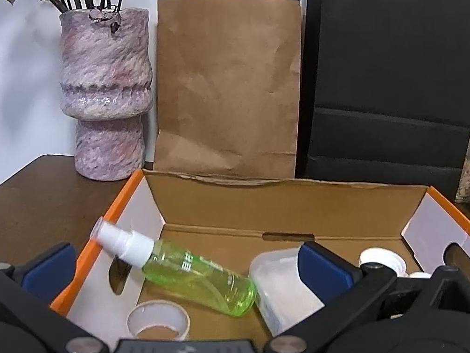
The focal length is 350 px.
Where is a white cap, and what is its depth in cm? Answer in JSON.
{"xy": [131, 246], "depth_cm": 22.9}
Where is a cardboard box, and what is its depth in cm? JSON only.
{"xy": [227, 221], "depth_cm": 37.2}
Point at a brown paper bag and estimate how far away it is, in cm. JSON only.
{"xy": [227, 54], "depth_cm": 46.3}
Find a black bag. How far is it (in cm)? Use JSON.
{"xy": [390, 56], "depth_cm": 38.0}
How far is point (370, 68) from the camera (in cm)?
39.0
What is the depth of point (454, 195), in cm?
41.5
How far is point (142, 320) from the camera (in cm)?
23.0
